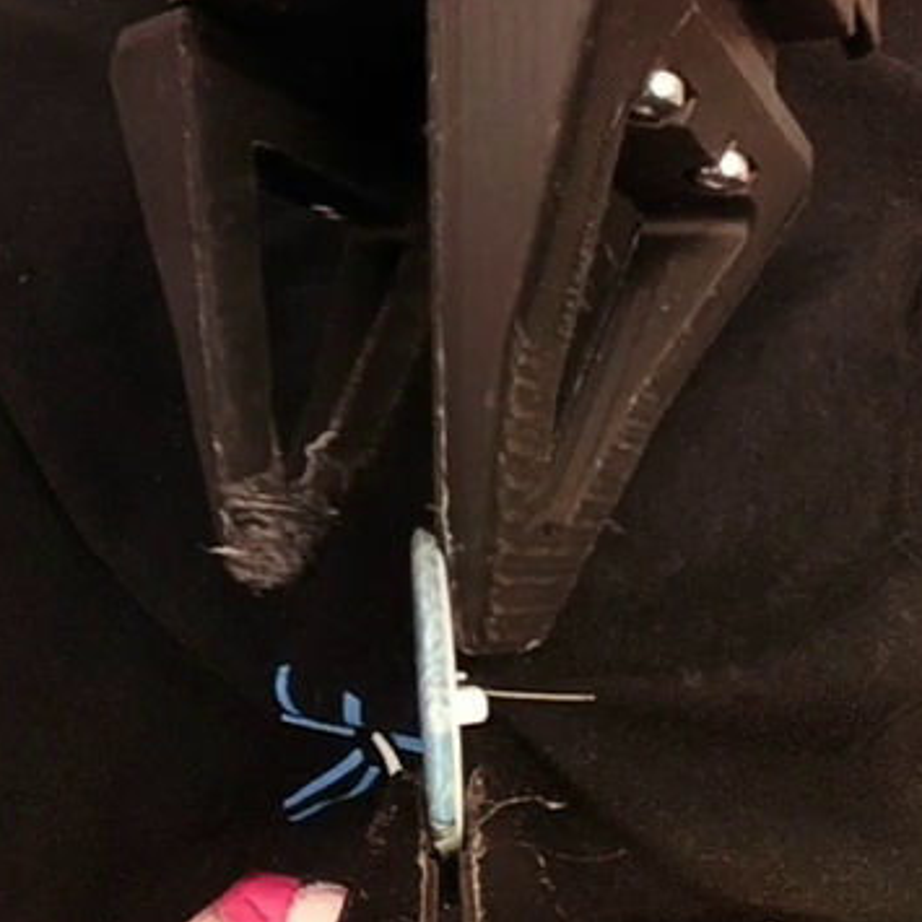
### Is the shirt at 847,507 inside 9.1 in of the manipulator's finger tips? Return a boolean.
true

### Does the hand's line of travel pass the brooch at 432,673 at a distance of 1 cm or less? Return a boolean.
false

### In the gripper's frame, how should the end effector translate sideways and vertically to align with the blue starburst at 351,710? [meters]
Move 0.018 m to the left and 0.064 m down.

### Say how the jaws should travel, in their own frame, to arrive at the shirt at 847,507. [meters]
Measured from the fingertips in gripper coordinates, the shirt at 847,507 lies 0.095 m to the right, 0.031 m down and 0.096 m forward.

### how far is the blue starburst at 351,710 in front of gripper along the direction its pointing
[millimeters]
Roughly 71 mm.

